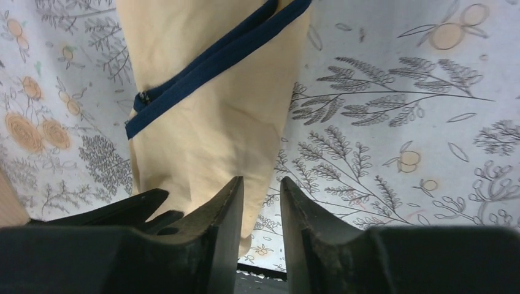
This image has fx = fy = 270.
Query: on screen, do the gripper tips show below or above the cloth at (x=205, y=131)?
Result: In the image, the gripper tips are below the cloth at (x=205, y=131).
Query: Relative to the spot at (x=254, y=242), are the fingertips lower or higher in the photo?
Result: In the photo, the fingertips appear higher than the spot at (x=254, y=242).
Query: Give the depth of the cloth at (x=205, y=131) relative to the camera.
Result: The camera sees the cloth at (x=205, y=131) at a depth of 14.7 cm.
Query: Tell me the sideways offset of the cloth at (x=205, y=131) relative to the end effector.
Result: Compared with the fingertips, the cloth at (x=205, y=131) sits off to the side by 3.1 cm to the left.
